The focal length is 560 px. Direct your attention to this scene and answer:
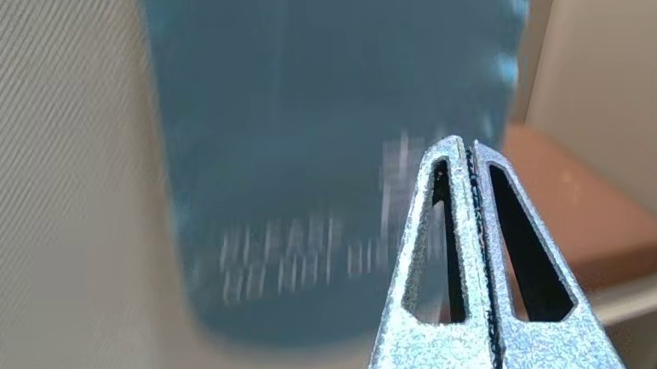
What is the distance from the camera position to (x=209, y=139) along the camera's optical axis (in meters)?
0.124

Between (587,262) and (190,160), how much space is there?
754mm

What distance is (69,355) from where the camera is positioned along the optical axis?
0.681 ft

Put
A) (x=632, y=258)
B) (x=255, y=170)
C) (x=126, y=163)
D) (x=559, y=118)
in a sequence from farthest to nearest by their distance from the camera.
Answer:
1. (x=559, y=118)
2. (x=632, y=258)
3. (x=126, y=163)
4. (x=255, y=170)

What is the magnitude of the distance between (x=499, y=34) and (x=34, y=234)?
150 millimetres

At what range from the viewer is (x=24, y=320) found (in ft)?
0.645

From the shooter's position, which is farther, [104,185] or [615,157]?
[615,157]

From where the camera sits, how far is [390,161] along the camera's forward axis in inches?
5.50

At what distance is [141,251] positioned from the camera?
0.196 metres

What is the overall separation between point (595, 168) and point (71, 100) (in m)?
0.972

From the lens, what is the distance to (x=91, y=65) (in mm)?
164

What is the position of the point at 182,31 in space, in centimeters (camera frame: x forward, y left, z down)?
(11.1, 2.7, -2.9)

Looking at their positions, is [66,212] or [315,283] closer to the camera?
[315,283]

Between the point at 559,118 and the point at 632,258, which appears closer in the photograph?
the point at 632,258

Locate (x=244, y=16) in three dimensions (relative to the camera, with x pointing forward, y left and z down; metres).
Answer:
(0.112, 0.016, -0.033)

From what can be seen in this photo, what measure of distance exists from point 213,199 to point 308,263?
3.2cm

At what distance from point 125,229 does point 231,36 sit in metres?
0.099

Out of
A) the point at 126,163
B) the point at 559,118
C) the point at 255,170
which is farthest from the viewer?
the point at 559,118

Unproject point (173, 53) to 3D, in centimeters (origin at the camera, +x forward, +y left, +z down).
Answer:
(11.3, 3.0, -2.5)

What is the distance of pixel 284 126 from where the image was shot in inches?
4.98

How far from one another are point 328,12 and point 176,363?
16.0 centimetres

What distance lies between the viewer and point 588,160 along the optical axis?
0.972 m

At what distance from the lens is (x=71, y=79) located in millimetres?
164
